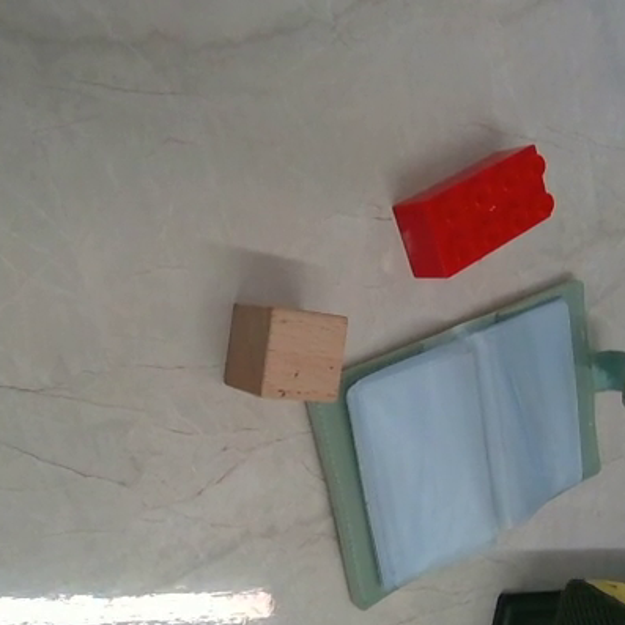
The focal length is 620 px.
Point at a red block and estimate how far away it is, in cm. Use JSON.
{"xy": [463, 219], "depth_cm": 24.0}
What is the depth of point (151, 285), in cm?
20.9
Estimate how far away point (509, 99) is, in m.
0.267
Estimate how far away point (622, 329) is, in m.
0.325
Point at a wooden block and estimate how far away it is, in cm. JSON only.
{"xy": [284, 353], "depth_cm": 20.1}
